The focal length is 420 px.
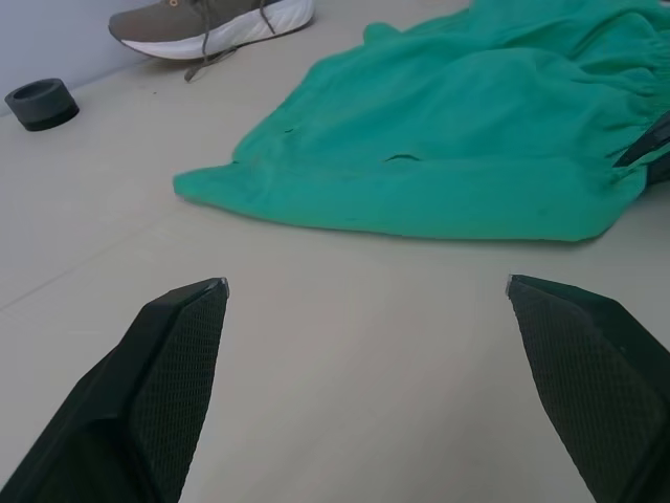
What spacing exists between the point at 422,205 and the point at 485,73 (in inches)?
5.86

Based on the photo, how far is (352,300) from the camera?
22.5cm

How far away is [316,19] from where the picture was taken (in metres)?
0.595

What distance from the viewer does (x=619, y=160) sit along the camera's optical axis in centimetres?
24.9

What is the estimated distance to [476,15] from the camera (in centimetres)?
46.0

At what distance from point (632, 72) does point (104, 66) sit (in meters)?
0.605

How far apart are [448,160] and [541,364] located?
20.7 centimetres

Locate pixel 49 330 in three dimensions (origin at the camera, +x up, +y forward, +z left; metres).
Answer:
(-0.047, 0.245, 0.171)

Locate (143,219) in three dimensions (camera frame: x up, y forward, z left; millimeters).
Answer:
(25, 311, 144)

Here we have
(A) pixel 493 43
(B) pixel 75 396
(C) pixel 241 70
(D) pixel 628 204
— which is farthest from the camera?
(C) pixel 241 70

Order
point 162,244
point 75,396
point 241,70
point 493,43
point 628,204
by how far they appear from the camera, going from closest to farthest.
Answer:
1. point 75,396
2. point 628,204
3. point 162,244
4. point 493,43
5. point 241,70

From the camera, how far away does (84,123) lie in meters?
0.461

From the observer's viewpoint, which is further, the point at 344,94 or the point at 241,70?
the point at 241,70

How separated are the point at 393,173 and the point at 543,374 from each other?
19.7cm

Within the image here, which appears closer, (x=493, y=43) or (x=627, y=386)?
(x=627, y=386)

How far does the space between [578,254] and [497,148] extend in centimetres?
9.6

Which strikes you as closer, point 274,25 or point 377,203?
point 377,203

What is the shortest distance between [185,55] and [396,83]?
0.958 feet

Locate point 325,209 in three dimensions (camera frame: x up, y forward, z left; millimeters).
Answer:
(28, 261, 6)

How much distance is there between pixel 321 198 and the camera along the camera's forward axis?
0.264 meters

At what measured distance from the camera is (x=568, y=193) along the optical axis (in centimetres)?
23.0

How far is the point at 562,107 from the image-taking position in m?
0.290

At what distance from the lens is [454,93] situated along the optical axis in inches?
12.72
